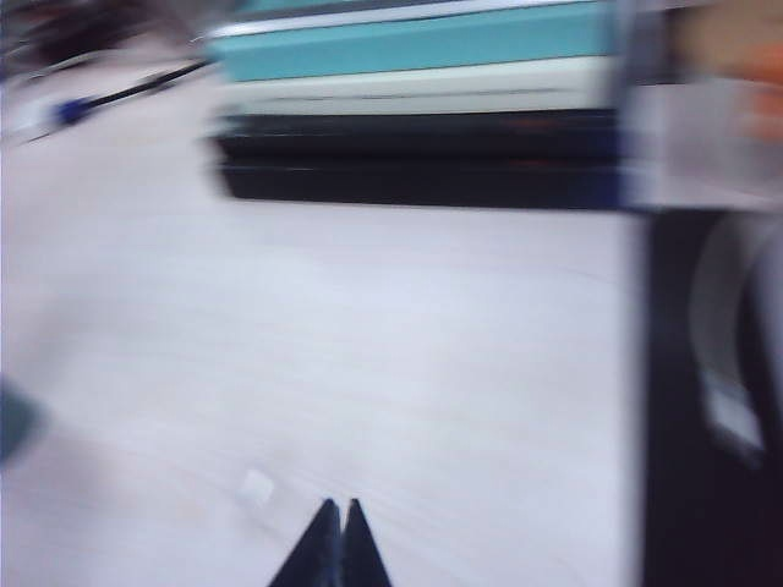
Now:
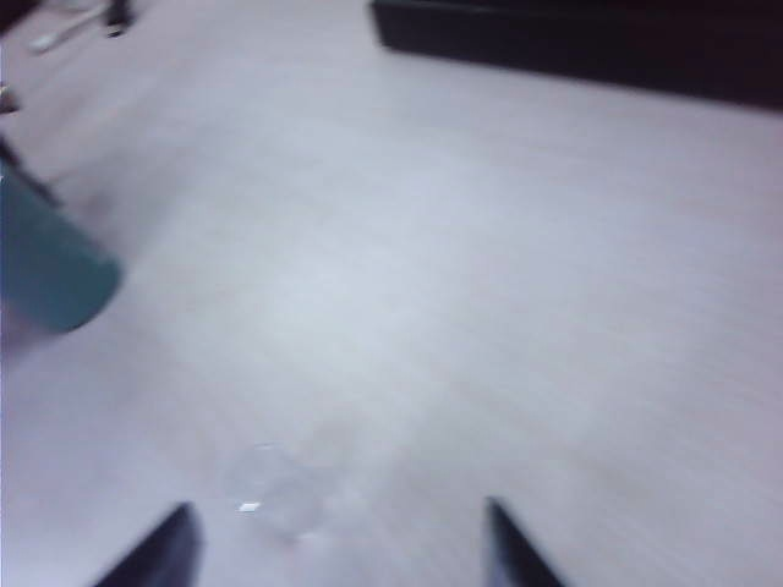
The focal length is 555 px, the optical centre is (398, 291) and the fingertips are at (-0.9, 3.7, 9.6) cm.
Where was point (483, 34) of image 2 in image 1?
[308, 183]
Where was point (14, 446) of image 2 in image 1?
out of view
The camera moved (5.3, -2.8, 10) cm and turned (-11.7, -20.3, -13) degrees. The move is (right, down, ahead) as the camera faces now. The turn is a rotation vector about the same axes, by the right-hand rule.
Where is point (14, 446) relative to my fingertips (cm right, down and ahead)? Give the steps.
In image 1: out of view, so can't triangulate
Estimated depth: about 23.7 cm
Right of the camera = (x - centre x) * depth / focal length = (14 - 398) * 23.7 / 555 = -16.4 cm
Down from the camera = (y - centre y) * depth / focal length = (446 - 291) * 23.7 / 555 = 6.6 cm
From the fingertips = (right, down, depth) - fingertips = (-16.4, 6.6, 23.7) - (-0.9, 3.7, 9.6) = (-15.5, 2.9, 14.1) cm
Would closing now pinch that exact spot? no
